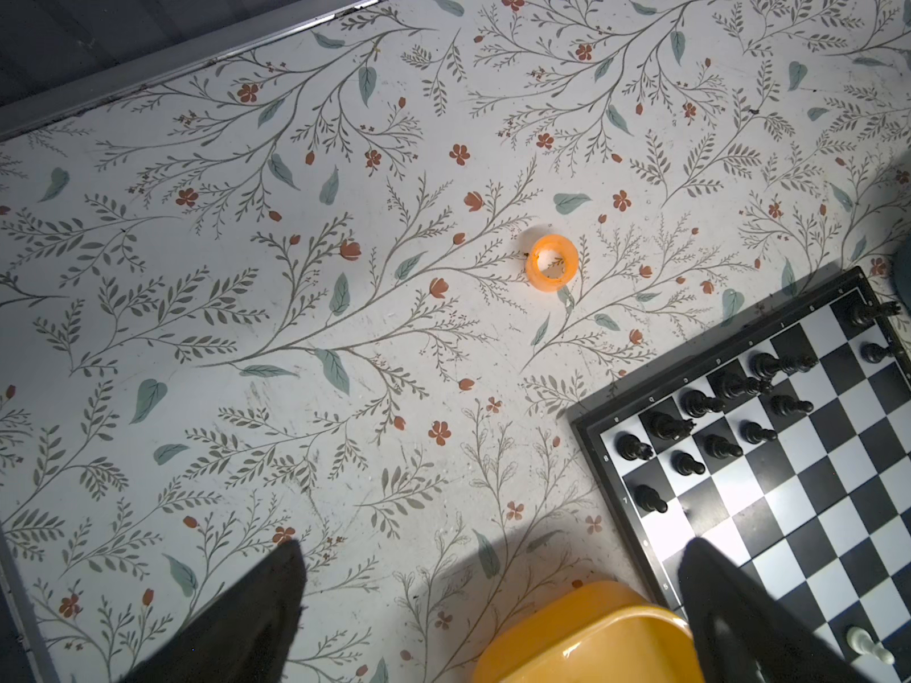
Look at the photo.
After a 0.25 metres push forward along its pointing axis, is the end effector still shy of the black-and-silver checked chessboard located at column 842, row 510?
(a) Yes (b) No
b

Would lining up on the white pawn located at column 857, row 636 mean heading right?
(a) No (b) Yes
b

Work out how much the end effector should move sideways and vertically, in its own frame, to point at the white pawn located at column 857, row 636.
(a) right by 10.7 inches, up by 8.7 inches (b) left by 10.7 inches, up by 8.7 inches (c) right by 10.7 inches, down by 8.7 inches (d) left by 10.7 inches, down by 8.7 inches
c

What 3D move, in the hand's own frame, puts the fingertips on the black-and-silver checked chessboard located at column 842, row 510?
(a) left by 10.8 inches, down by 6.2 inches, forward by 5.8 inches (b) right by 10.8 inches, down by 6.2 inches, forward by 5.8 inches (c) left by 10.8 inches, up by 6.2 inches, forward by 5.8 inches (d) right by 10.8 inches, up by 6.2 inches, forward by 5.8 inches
b

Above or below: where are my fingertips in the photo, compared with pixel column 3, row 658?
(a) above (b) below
a

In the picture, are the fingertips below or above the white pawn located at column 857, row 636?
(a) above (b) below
a

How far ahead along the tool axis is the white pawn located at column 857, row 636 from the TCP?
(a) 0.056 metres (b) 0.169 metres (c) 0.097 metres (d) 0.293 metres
c

